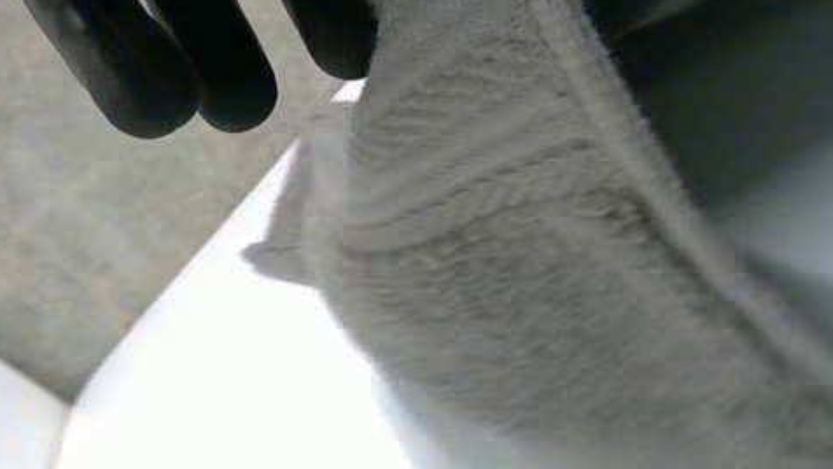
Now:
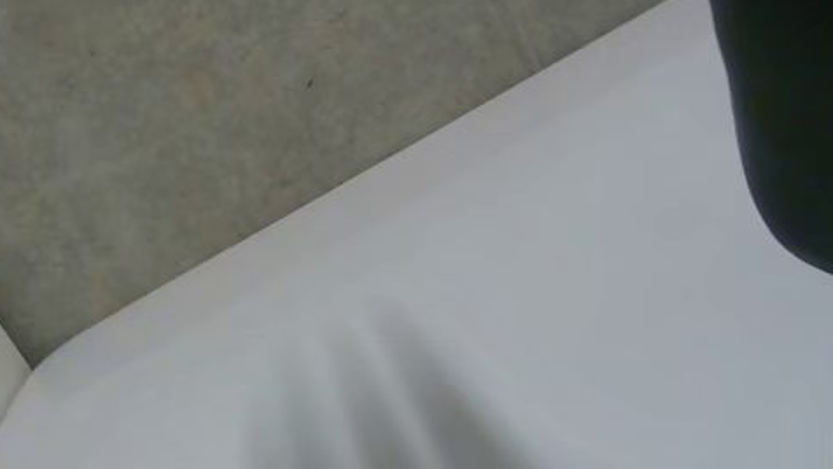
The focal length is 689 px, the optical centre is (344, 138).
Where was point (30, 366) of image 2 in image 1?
[68, 401]
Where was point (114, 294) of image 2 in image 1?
[127, 308]
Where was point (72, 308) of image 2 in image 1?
[91, 336]
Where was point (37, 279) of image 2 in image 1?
[45, 319]
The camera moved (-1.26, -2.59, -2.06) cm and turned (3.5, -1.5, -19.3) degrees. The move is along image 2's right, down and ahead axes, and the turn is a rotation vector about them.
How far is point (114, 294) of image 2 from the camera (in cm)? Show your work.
In image 1: (127, 308)
Lens distortion: small
With the camera's turn undone = (127, 308) rotated by (-3.5, 1.5, 19.3) degrees = (92, 272)
Shift in x = 92 - 114 = -22 px
Pixels from centre = 92 - 344 = -252 px
Depth = (focal length × move right - pixels from centre × move ahead) / shift = (689 × (-1.26) - (-252) × (-2.06)) / (-22) = (-868.14 - 519.12) / (-22) = -1387.26 / (-22) = 63.1 cm
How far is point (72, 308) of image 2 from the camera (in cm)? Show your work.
In image 1: (91, 336)
Lens distortion: small
With the camera's turn undone = (91, 336) rotated by (-3.5, 1.5, 19.3) degrees = (49, 286)
Shift in x = 49 - 72 = -23 px
Pixels from centre = 49 - 344 = -295 px
Depth = (focal length × move right - pixels from centre × move ahead) / shift = (689 × (-1.26) - (-295) × (-2.06)) / (-23) = (-868.14 - 607.7) / (-23) = -1475.84 / (-23) = 64.2 cm
